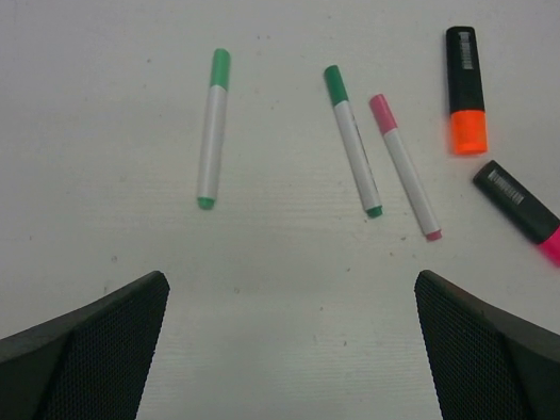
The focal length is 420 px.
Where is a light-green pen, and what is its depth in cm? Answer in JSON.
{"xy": [212, 125], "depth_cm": 31.4}
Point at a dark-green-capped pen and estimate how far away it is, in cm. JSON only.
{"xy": [351, 139], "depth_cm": 32.0}
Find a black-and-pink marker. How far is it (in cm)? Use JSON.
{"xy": [530, 214], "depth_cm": 32.2}
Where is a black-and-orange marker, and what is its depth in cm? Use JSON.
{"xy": [466, 90], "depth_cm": 32.7}
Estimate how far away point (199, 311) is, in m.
0.31
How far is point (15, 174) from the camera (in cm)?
30.3
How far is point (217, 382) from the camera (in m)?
0.30
